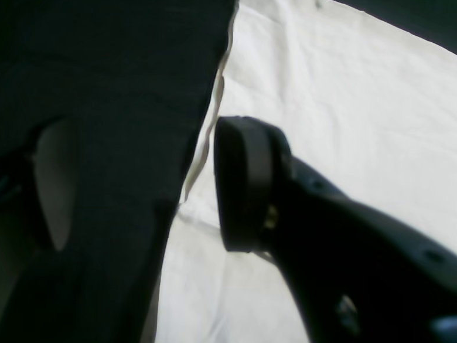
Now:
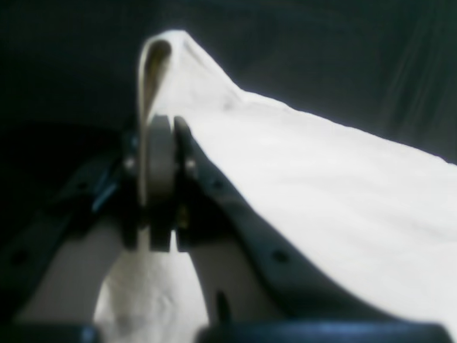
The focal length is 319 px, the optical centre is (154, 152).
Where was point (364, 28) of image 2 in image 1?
out of view
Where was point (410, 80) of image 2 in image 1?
out of view
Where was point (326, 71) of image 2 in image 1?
out of view
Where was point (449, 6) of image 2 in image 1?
out of view
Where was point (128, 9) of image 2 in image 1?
out of view
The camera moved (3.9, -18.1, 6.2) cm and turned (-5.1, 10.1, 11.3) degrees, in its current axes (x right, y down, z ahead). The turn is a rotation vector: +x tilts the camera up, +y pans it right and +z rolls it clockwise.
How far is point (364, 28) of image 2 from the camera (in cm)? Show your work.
Match in image 1: out of view, so can't triangulate
Estimated depth ~ 31.2 cm
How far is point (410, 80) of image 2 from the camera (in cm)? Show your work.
Match in image 1: out of view, so can't triangulate
Estimated depth ~ 32.9 cm
